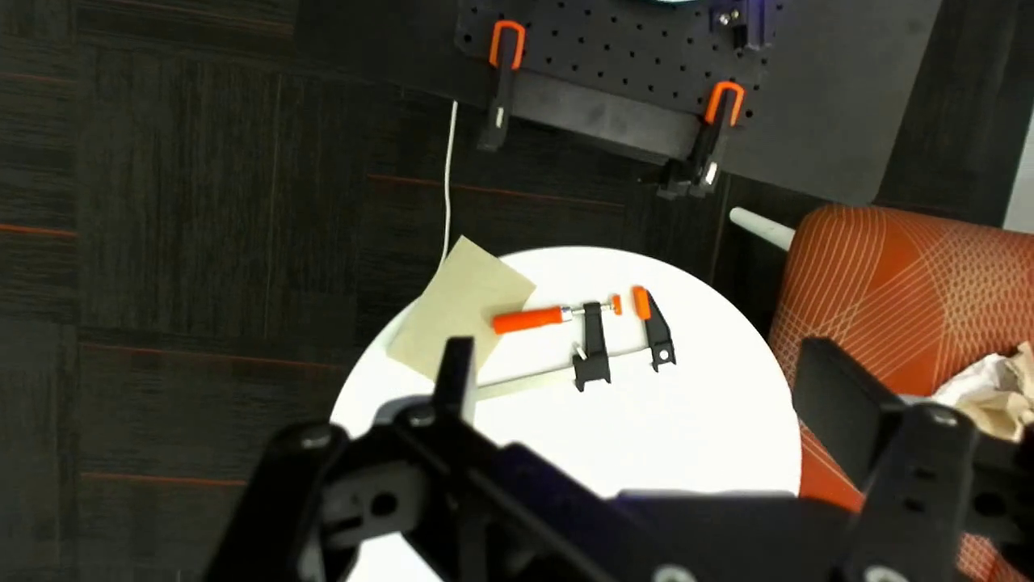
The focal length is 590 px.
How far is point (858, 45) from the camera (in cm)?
59.8
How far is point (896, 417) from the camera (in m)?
0.123
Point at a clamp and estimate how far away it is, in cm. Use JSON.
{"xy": [658, 334], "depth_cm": 69.8}
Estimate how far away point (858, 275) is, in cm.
104.8
